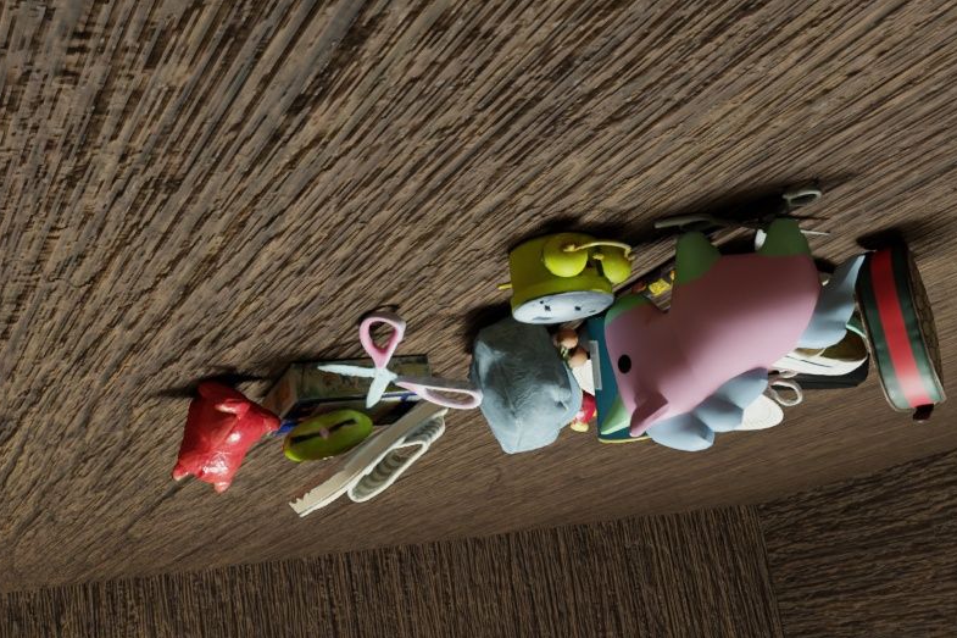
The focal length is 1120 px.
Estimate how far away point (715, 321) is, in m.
0.83
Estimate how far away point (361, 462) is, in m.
1.14
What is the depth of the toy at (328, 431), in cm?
114.1
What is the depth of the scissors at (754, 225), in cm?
91.0
